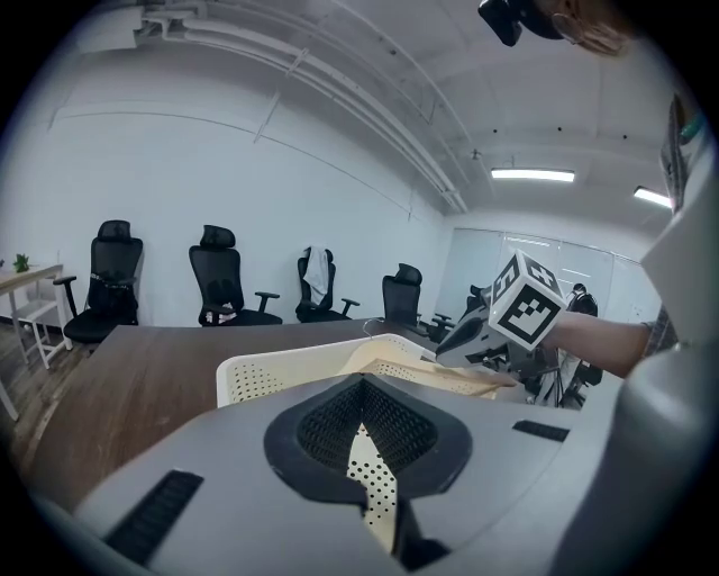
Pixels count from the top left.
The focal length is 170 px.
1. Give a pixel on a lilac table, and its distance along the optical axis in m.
I can't tell, because I don't see any lilac table.
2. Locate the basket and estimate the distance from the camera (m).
x=270, y=378, 0.22m
